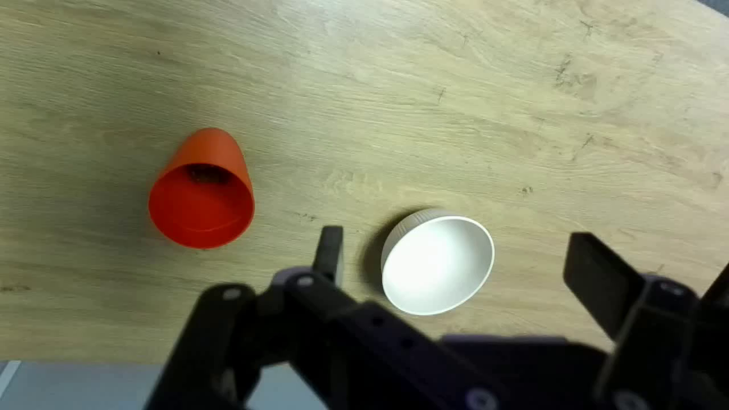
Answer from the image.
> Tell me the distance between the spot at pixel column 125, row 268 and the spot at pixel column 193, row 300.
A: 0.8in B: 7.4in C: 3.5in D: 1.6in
C: 3.5in
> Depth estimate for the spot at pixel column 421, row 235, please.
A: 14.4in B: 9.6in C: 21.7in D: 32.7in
C: 21.7in
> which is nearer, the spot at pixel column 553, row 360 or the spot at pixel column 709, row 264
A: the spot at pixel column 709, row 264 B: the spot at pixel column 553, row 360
B: the spot at pixel column 553, row 360
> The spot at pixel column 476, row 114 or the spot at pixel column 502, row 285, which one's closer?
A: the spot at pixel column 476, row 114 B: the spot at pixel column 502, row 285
A: the spot at pixel column 476, row 114
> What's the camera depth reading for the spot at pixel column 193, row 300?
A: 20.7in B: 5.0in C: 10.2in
A: 20.7in
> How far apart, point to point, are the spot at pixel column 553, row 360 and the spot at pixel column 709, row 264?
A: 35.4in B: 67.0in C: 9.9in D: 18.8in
A: 35.4in
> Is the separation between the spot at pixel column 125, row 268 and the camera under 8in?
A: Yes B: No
B: No
